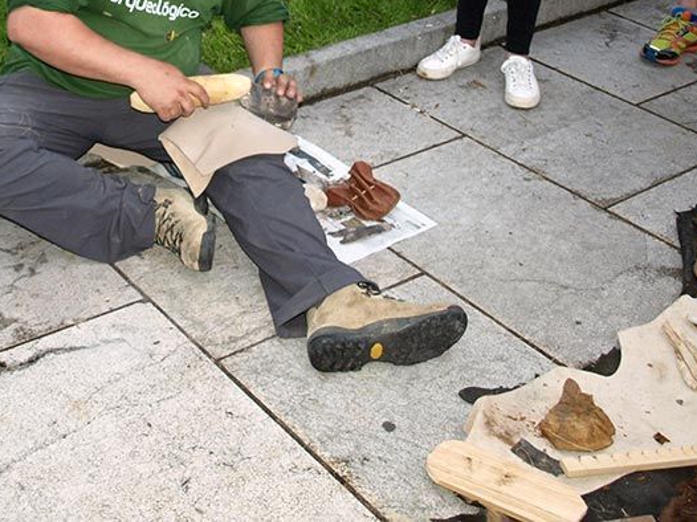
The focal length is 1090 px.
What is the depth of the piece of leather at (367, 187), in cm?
365.8
